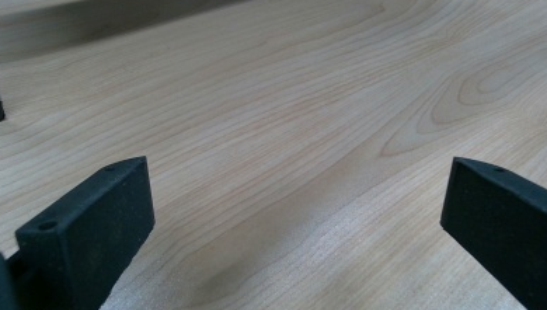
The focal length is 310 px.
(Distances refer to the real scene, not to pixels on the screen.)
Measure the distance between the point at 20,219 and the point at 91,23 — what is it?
12.5 cm

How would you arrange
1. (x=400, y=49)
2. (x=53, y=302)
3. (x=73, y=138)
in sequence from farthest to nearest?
(x=400, y=49) > (x=73, y=138) > (x=53, y=302)

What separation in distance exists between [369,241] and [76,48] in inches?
6.47

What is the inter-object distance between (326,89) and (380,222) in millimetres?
68

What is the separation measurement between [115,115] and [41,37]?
83 mm

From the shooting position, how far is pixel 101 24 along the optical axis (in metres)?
0.169

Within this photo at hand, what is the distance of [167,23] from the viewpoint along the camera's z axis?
0.172m

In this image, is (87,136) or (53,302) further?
(87,136)

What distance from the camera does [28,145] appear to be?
0.362 feet

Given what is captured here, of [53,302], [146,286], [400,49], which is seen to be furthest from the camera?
[400,49]

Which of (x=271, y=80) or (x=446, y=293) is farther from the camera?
(x=271, y=80)

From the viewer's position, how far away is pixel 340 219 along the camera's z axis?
9.8 cm

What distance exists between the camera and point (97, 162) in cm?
10.7

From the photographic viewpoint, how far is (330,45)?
0.540 feet

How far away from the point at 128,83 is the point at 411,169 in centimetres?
12.5

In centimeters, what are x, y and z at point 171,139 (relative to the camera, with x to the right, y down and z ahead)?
(-3.9, -0.6, 11.6)

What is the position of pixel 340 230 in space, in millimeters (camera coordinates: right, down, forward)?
(21, 24, 96)

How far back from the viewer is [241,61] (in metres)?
0.151

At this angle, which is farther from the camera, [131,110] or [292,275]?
[131,110]

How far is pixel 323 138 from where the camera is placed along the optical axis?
4.75 inches

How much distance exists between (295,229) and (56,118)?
0.343 feet

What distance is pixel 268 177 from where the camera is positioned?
107mm

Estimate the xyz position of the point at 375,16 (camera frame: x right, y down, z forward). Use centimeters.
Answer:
(6.3, -8.6, 18.8)
